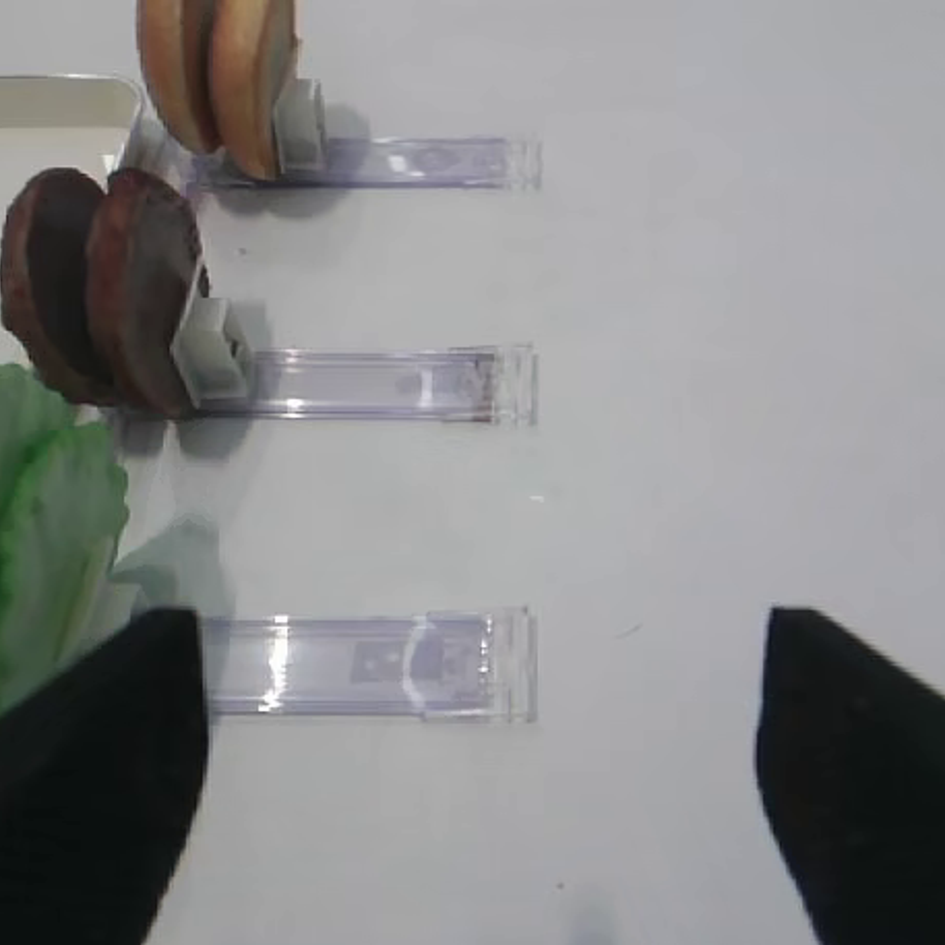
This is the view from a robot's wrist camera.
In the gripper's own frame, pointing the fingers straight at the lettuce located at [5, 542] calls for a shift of 11.9 cm to the left and 4.4 cm down.
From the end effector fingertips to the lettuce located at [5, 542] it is 18.0 cm.
